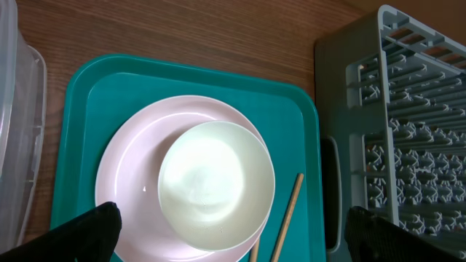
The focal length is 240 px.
Lining my fingers up with the white bowl at (217, 177) takes a sideways move of 1.8 cm left.
Lining my fingers up with the teal plastic tray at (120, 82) takes a sideways move of 11.7 cm left.
Lining my fingers up with the plate at (144, 137) takes a sideways move of 8.9 cm left.
In the end effector frame, the vertical misalignment between the approach axis and the teal plastic tray is 1.0 cm up.
